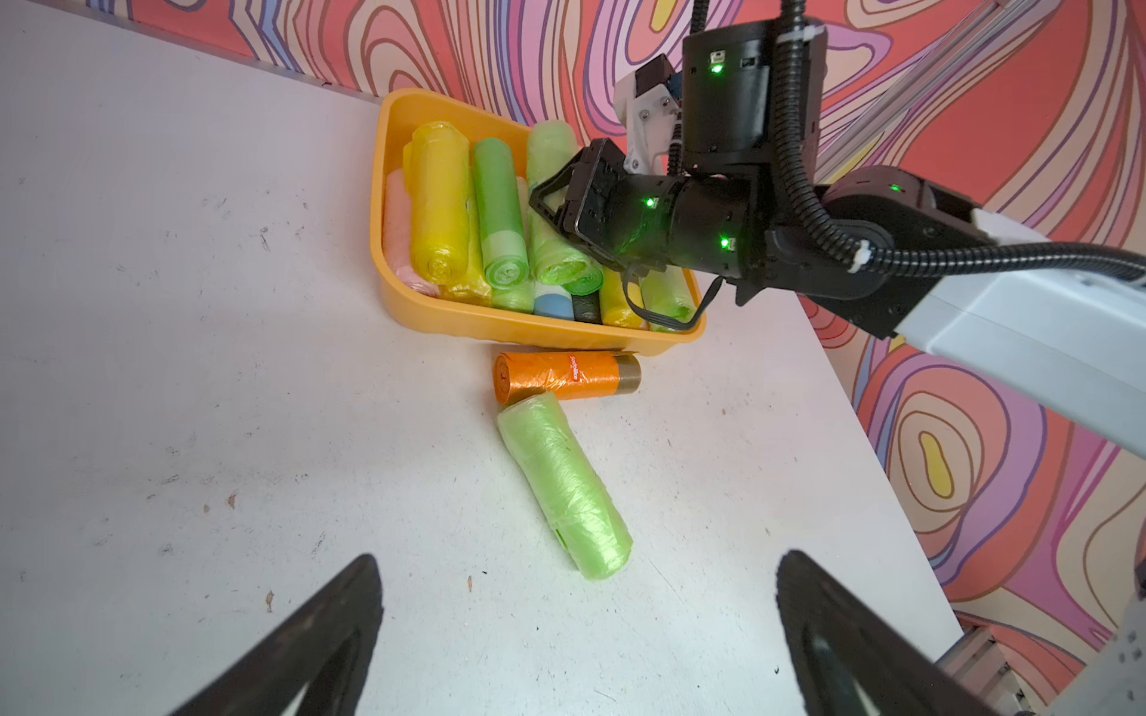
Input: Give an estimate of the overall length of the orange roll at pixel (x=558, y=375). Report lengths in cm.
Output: 15.0cm
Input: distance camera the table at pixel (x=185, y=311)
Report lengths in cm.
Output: 28.7cm
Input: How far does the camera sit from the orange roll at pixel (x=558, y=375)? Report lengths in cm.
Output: 36.7cm
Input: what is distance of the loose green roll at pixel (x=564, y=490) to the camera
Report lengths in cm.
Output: 31.6cm
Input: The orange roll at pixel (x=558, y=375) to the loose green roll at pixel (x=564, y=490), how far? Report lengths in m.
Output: 0.097m
